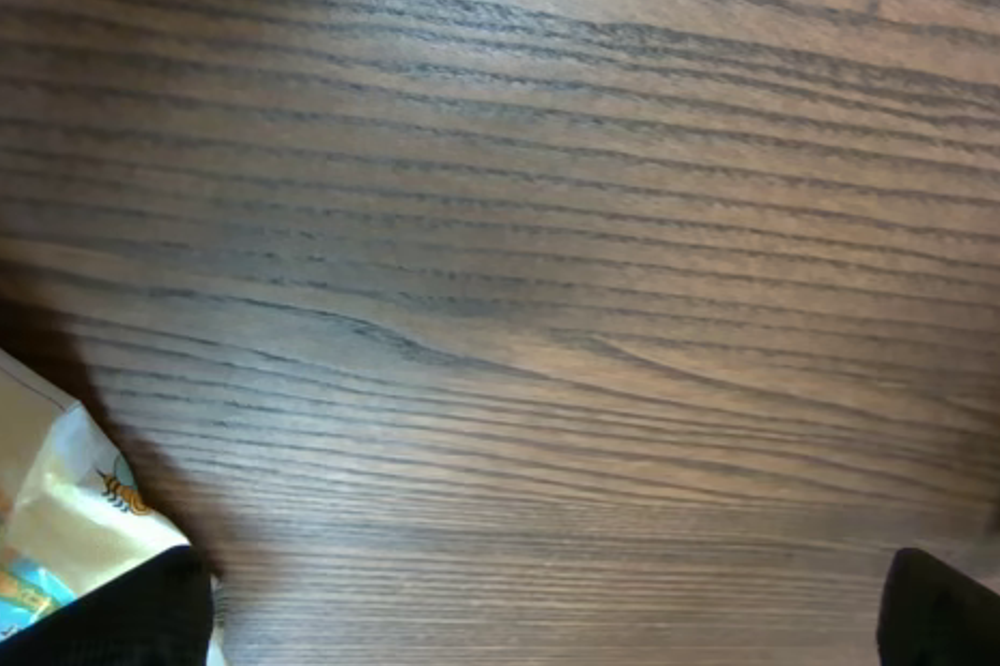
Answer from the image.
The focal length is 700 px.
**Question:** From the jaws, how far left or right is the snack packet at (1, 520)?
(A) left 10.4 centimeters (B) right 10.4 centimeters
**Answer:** A

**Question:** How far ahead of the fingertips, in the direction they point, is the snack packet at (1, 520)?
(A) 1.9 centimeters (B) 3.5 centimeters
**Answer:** B

